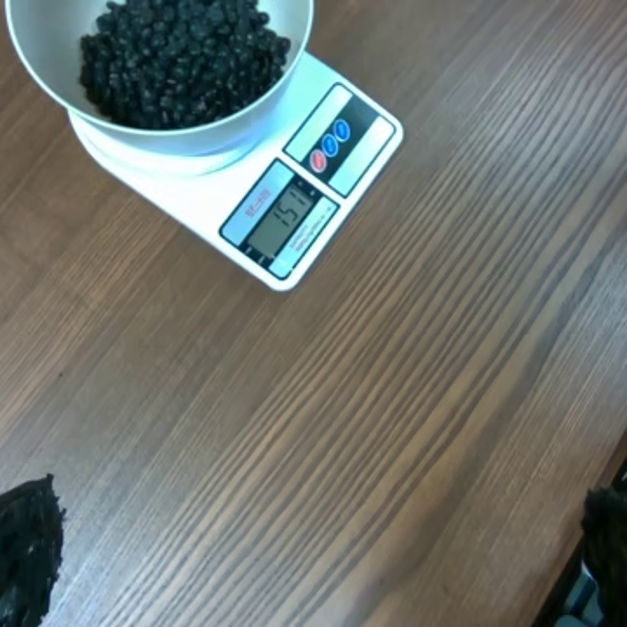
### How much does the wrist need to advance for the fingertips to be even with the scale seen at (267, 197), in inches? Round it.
12 in

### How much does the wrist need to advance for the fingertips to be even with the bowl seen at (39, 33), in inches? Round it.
11 in

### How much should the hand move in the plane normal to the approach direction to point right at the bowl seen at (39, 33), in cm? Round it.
Left by 17 cm, then up by 8 cm

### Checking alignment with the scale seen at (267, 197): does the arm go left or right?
Left

